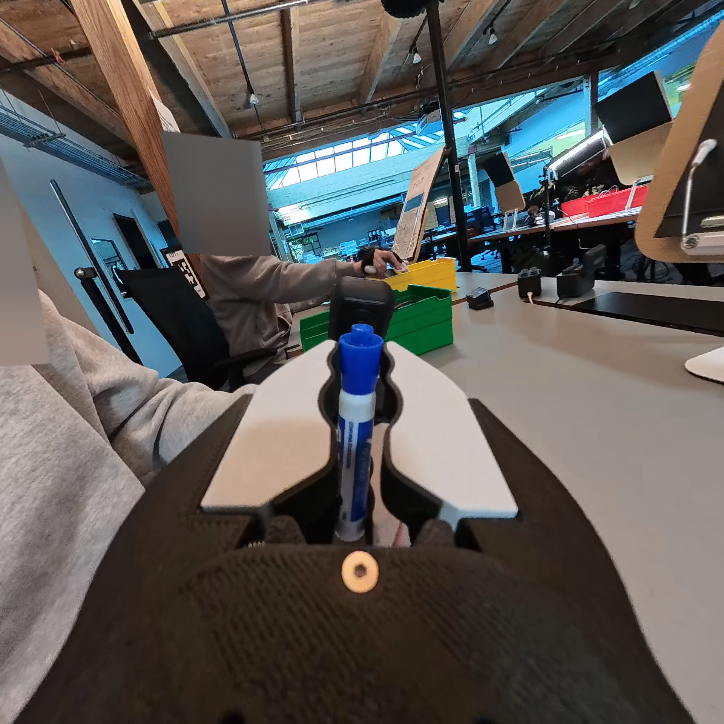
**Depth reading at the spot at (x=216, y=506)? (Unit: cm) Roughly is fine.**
~6 centimetres.

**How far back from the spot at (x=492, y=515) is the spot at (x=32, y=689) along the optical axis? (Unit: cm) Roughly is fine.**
~12 centimetres.

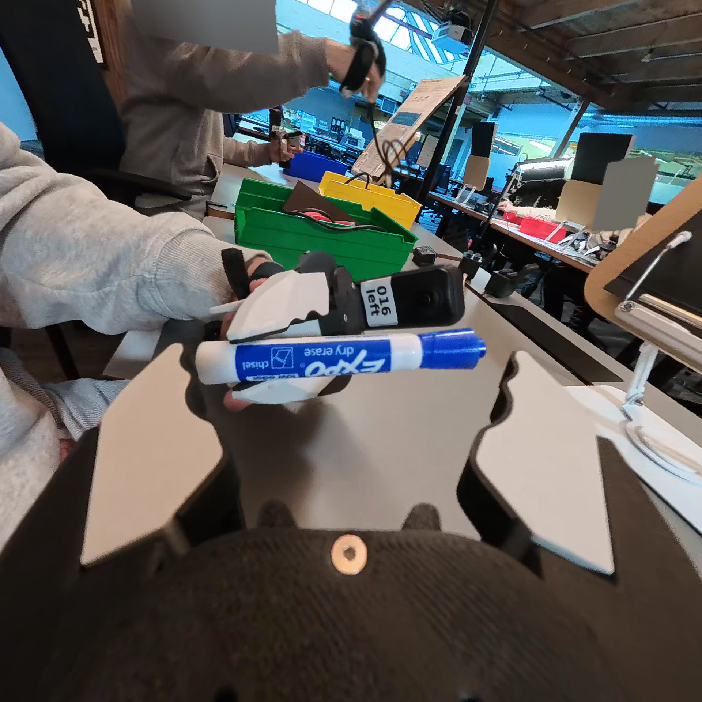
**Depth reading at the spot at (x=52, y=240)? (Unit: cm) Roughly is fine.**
~24 centimetres.

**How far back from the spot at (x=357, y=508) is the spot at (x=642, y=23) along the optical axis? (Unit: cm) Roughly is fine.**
~406 centimetres.

